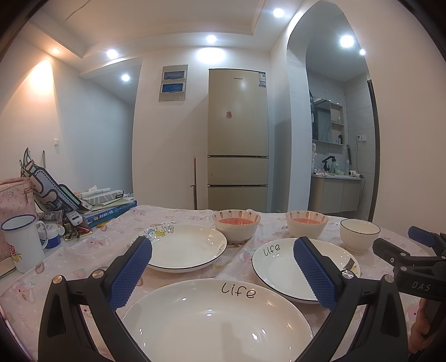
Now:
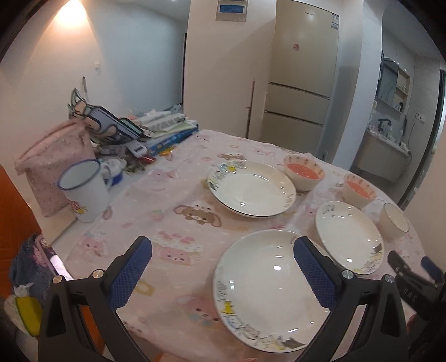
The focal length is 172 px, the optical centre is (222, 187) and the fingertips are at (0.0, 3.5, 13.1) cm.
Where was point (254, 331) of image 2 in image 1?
out of view
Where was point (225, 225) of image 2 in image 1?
[147, 284]
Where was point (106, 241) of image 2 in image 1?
[34, 289]
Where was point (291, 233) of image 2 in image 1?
[215, 280]
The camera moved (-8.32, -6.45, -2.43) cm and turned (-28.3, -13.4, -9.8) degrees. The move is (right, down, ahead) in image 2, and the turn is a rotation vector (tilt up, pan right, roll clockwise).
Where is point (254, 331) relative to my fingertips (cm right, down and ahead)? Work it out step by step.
In image 1: out of view, so can't triangulate
Estimated depth ≈ 16.2 cm
Right of the camera ≈ 4.1 cm
Down from the camera ≈ 18.6 cm
From the fingertips = (right, down, depth) − fingertips = (4.1, 18.6, 16.2) − (0.0, 3.5, 13.1) = (4.1, 15.1, 3.1) cm
Between the fingers? no
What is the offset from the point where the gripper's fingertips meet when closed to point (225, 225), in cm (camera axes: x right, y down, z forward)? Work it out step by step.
In image 1: (147, 284)
Lens distortion: too large to triangulate
Estimated depth ≈ 32.3 cm
Right of the camera = (x − centre x) × depth / focal length = (225 − 222) × 32.3 / 172 = 0.6 cm
Down from the camera = (y − centre y) × depth / focal length = (225 − 187) × 32.3 / 172 = 7.1 cm
From the fingertips = (right, down, depth) − fingertips = (0.6, 7.1, 32.3) − (0.0, 3.5, 13.1) = (0.6, 3.6, 19.2) cm
Between the fingers? no
